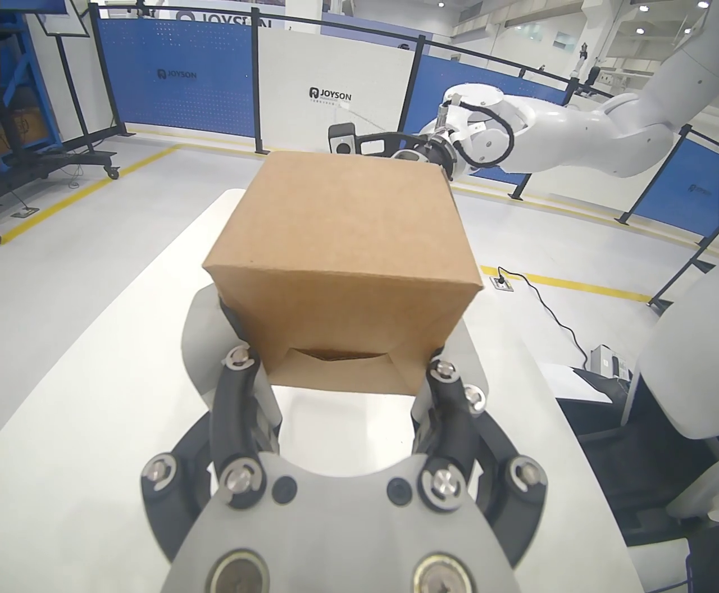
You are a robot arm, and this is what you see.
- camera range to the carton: 3 inches
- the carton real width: 3 inches
